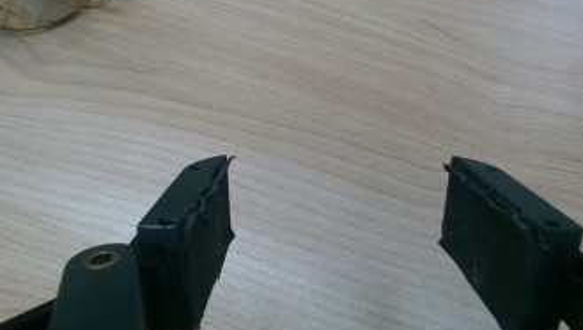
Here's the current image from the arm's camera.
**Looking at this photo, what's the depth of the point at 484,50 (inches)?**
Roughly 8.2 in

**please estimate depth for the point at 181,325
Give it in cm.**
Roughly 7.3 cm

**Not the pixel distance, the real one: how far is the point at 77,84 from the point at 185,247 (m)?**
Roughly 0.172 m

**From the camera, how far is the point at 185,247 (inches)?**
Roughly 2.7 in

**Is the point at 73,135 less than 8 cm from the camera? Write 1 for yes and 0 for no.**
0

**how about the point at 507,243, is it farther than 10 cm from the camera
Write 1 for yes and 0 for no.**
0

